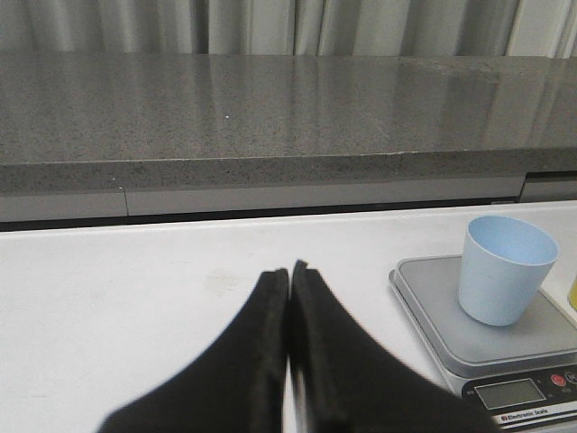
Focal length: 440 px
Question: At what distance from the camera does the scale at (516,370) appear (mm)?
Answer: 390 mm

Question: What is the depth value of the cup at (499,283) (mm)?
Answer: 386 mm

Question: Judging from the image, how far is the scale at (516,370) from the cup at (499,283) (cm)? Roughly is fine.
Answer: 8 cm

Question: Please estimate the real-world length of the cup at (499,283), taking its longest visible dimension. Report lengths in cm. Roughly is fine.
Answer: 10 cm

